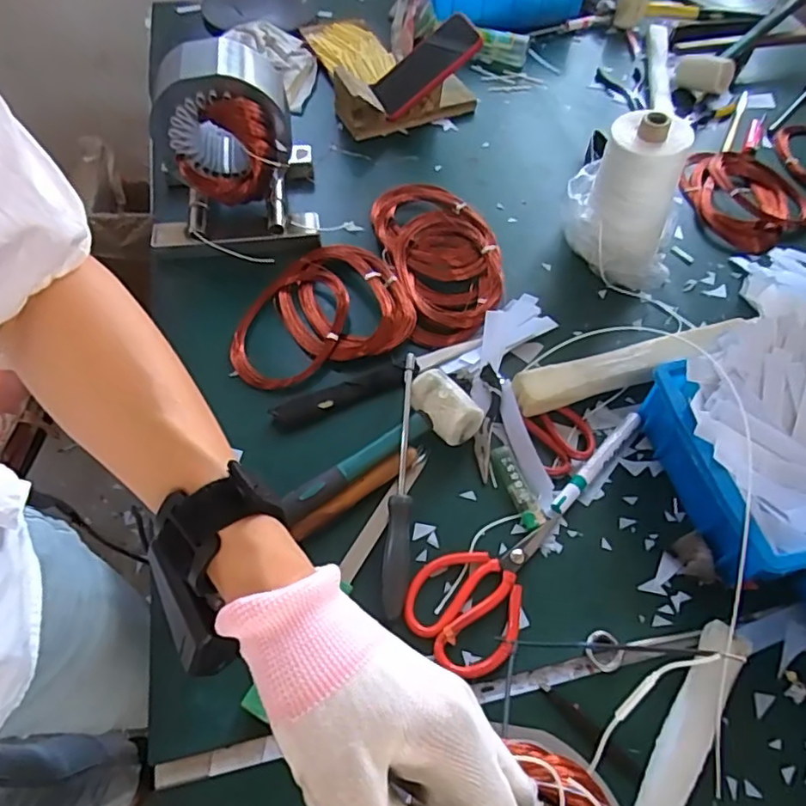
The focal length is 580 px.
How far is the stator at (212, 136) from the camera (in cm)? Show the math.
Opposite edges: (223, 36), (223, 204)
True size ≈ 19.1 cm
Size in the image = 204 - 36 = 168 px
Distance = focal length · true size / size in the image = 580 · 19.1 / 168 = 65.9 cm
